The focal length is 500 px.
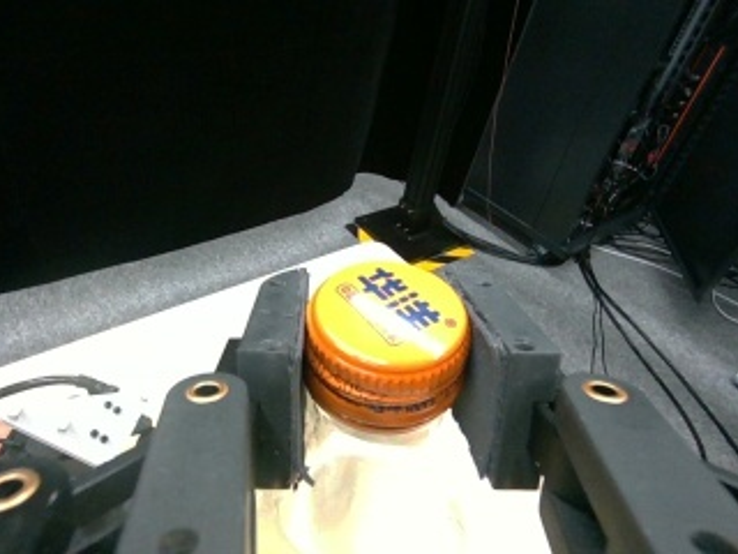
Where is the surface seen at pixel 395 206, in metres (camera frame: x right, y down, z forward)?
(0.091, -0.251, 1.805)

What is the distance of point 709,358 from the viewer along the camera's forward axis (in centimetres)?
159.4

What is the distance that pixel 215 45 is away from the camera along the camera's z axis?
3.646ft

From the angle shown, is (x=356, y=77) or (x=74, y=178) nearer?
(x=74, y=178)

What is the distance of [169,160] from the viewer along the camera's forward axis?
119.8cm

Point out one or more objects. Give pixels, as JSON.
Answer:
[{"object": "cap", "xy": [390, 331]}]

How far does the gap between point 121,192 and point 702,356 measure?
172.4cm

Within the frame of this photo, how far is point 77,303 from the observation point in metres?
1.183

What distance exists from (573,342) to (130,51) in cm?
141.4

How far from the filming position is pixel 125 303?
120.2 centimetres

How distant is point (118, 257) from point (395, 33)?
103.7cm

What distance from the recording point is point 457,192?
77.39 inches

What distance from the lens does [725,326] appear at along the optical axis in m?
1.733

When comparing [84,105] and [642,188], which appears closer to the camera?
[84,105]

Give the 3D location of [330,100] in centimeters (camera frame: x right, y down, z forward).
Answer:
(-11.1, -50.4, 142.6)

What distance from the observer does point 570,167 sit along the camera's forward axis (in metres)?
1.644

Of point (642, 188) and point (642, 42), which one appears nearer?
point (642, 42)

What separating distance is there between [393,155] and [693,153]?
1.070m
